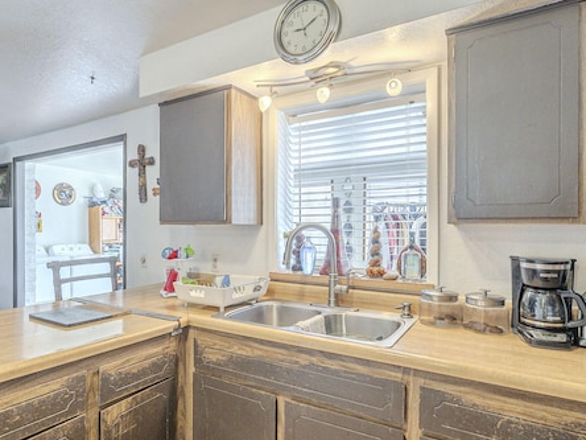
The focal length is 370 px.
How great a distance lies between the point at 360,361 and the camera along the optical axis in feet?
4.25

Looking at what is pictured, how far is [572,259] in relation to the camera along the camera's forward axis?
1.45 m

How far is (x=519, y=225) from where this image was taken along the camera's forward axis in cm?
160

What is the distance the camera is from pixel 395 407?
1228mm

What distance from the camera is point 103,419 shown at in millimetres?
1329

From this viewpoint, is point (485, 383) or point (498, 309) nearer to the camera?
point (485, 383)

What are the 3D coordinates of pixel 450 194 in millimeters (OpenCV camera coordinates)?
(620, -98, 1493)

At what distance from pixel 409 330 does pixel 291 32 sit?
4.51 ft

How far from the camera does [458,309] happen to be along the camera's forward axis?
156cm

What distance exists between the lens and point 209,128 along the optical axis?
6.75ft

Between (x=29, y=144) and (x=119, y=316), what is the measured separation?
3.36 m

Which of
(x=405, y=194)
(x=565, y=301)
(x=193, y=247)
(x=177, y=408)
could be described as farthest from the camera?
(x=193, y=247)

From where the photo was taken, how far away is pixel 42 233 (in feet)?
16.1

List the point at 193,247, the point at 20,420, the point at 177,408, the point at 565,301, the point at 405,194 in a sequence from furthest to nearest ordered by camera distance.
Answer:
the point at 193,247, the point at 405,194, the point at 177,408, the point at 565,301, the point at 20,420

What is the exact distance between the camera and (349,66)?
70.9 inches

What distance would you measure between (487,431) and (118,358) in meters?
1.29

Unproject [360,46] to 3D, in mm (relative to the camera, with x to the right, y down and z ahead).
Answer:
(290, -749, 1625)

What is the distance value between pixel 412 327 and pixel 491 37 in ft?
3.75

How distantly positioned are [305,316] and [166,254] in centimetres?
108

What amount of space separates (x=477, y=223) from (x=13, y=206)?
465 cm

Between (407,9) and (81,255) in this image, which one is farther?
(81,255)

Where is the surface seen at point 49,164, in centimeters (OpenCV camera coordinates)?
(-340, -77, 496)

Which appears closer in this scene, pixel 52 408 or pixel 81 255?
pixel 52 408
